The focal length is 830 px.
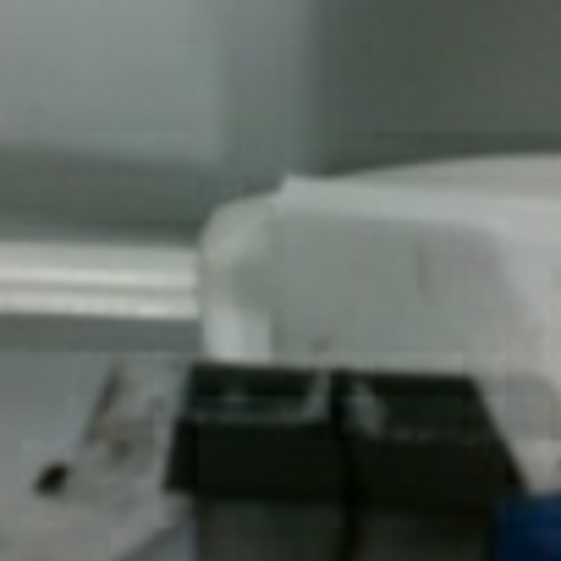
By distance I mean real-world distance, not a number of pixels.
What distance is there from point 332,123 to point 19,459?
5.4 centimetres

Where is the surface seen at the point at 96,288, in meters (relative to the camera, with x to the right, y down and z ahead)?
(-0.017, 0.001, 0.076)

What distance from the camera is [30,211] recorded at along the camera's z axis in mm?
83

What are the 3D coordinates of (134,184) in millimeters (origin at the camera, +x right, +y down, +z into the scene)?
(-14, -9, 82)

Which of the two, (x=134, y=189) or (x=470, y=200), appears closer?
(x=470, y=200)

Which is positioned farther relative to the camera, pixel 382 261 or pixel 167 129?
pixel 167 129

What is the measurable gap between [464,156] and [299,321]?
2.7 centimetres

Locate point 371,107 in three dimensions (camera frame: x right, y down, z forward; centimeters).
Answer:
(0.8, -1.6, 7.8)

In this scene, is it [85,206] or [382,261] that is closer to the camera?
[382,261]

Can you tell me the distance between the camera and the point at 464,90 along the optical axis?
0.252 feet

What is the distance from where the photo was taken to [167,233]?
0.271 ft

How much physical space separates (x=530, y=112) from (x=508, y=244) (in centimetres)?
2.4

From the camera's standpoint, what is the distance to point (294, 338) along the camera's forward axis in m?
0.06

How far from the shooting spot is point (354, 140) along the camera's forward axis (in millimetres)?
79

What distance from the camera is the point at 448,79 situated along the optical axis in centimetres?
7.7

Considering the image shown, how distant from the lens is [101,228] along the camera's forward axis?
8.3 centimetres

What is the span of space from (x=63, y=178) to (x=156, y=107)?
1.2 centimetres

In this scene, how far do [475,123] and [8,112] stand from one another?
0.04m

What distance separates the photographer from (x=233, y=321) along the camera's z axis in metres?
0.07

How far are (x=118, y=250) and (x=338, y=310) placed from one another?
0.03 metres

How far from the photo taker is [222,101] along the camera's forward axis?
7.8 centimetres
